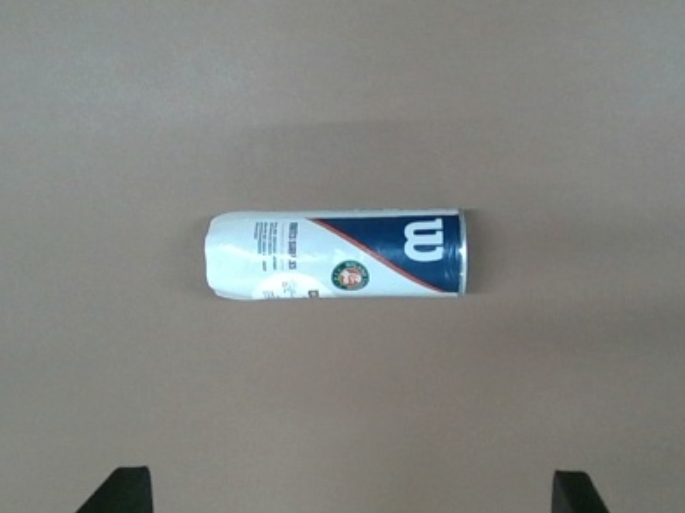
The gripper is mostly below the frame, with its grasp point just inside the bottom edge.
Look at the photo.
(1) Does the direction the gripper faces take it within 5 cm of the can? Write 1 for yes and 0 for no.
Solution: 1
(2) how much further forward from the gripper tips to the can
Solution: About 38.2 cm
